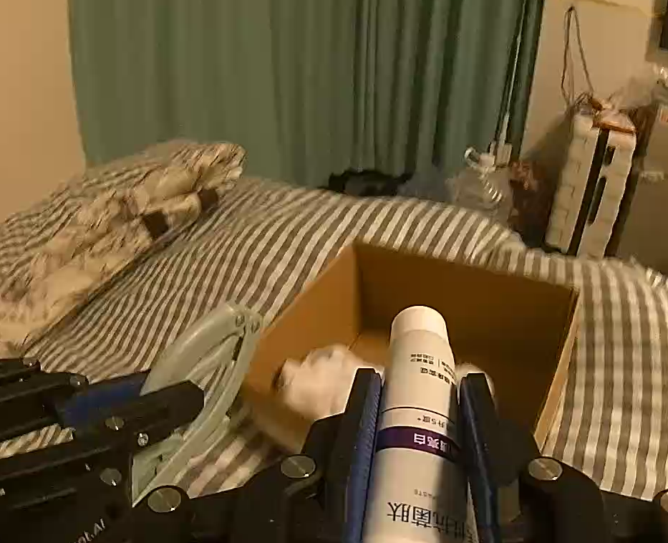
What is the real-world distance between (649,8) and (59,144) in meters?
2.232

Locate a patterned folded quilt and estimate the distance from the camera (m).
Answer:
(83, 241), 0.584 m

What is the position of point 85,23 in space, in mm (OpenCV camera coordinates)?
(-666, -605, 861)

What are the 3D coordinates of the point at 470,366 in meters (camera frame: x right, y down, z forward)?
(0.129, 0.092, 0.405)

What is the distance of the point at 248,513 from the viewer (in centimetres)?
6.4

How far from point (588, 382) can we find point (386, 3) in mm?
2172

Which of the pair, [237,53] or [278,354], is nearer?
[278,354]

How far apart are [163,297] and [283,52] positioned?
1.393 meters

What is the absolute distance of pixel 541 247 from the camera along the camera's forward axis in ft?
5.889

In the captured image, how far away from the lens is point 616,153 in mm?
1383

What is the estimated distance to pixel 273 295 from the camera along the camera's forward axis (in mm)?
475

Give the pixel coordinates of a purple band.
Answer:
(418, 440)

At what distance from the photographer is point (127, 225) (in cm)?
58.9

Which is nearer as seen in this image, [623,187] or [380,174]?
[623,187]

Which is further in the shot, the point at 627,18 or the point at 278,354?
the point at 627,18

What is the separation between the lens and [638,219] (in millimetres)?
1494

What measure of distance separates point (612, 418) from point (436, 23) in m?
2.085

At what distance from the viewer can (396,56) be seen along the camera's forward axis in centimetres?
208.5

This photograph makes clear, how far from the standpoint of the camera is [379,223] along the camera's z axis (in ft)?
1.842
